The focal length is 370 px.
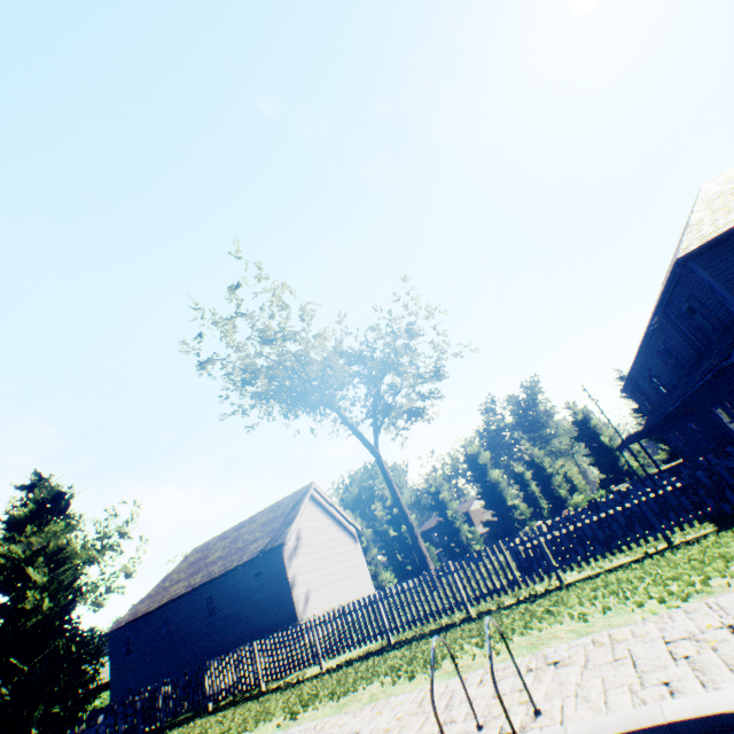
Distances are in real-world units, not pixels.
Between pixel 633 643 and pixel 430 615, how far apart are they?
24.4 ft

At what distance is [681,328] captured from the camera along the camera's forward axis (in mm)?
15633

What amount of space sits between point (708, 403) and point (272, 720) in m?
21.5

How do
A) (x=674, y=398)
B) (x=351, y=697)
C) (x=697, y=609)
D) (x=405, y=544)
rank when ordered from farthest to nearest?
(x=405, y=544) > (x=674, y=398) > (x=351, y=697) > (x=697, y=609)

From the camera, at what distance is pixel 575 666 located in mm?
4516

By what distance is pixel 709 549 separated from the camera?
22.4ft

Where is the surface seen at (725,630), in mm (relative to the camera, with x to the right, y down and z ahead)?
(3799, 2790, 3891)

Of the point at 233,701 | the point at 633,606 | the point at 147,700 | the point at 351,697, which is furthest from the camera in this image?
the point at 147,700

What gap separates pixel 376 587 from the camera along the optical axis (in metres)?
40.4

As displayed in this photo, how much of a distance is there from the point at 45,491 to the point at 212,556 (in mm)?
16204

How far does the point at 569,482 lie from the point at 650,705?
55.3m

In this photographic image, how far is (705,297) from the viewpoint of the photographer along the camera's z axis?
12.9 meters

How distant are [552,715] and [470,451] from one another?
36920mm

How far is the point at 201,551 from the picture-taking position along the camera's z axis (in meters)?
34.3

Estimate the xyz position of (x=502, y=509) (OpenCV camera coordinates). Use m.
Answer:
(13.23, 13.90, 35.72)

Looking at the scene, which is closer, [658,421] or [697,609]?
[697,609]

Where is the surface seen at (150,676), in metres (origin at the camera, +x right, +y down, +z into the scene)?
(-16.55, 23.66, 28.09)

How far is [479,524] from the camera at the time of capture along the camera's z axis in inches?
2589

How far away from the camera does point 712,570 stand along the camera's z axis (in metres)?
5.79

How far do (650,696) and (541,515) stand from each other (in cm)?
5678

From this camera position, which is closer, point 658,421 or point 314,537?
point 658,421

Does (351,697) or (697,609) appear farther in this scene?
(351,697)

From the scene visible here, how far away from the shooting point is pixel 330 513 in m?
32.4
